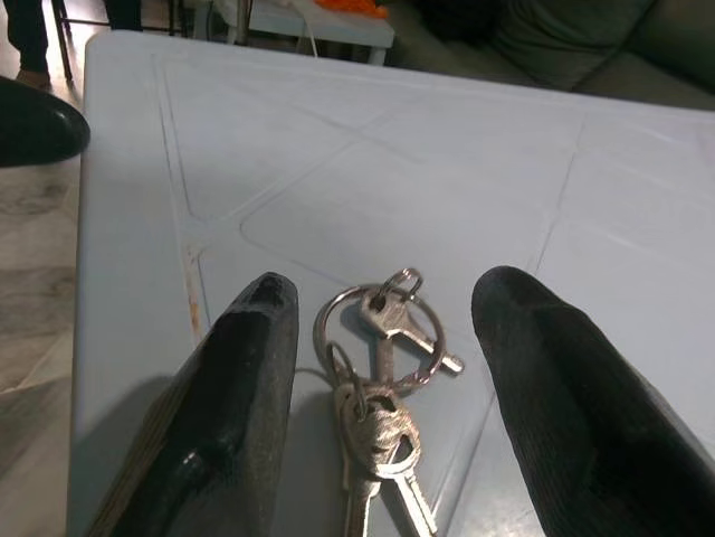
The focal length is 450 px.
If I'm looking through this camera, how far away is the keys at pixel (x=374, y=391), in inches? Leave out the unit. 4.9
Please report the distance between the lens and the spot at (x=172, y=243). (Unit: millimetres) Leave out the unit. 149
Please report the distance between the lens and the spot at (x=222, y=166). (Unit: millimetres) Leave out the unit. 186
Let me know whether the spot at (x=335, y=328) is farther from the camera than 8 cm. yes
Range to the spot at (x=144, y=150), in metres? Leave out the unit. 0.179
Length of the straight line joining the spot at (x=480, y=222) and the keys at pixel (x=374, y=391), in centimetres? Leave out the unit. 11.4
